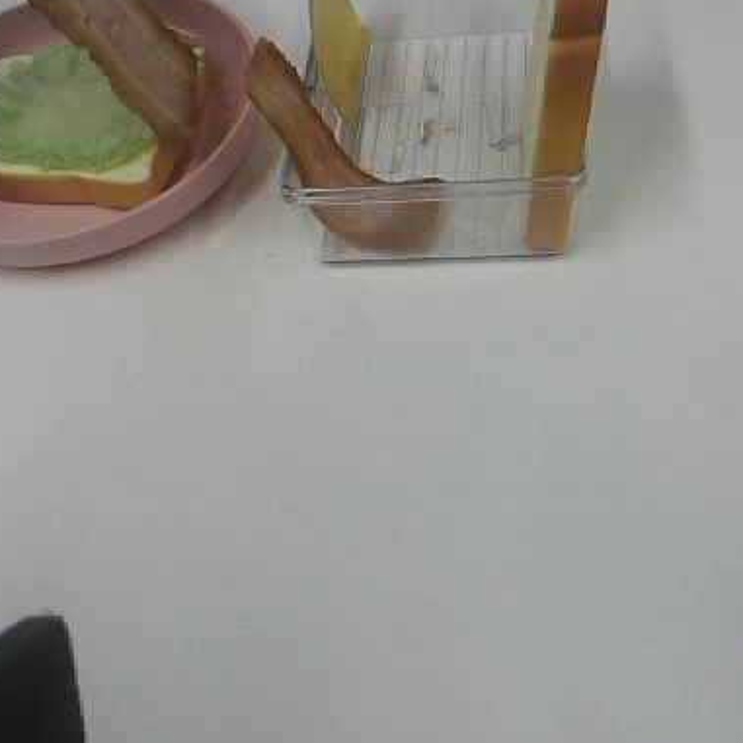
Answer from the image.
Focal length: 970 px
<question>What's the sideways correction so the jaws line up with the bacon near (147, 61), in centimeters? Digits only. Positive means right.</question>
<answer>-12.5</answer>
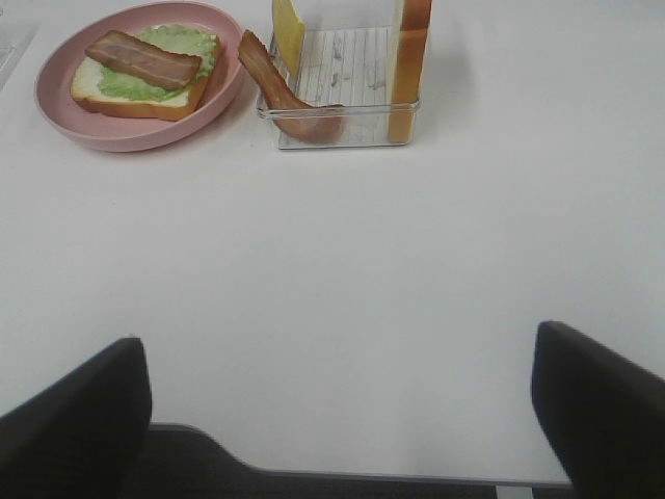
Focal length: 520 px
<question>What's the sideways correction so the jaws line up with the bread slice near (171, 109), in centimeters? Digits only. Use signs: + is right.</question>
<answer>-13.7</answer>
